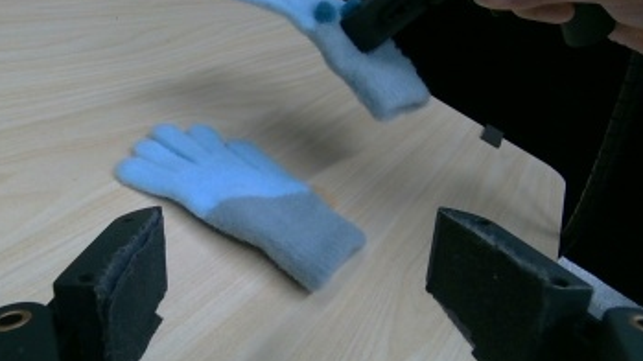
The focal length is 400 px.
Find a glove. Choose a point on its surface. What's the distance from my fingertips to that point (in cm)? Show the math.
Where the fingertips would meet: pixel (297, 234), depth: about 11.4 cm
Glove: pixel (218, 175), depth: about 22.1 cm
Forward = object depth - fingertip depth = 22.1 - 11.4 = 10.7 cm
Right of the fingertips: about -3.5 cm
Down from the fingertips: about -2.5 cm
Straight-line distance = sqrt(forward^2 + right^2 + down^2) = sqrt(10.7^2 + (-3.5)^2 + (-2.5)^2) = 11.5 cm
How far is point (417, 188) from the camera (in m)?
0.301
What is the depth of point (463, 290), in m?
0.088
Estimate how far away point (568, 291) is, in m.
0.066
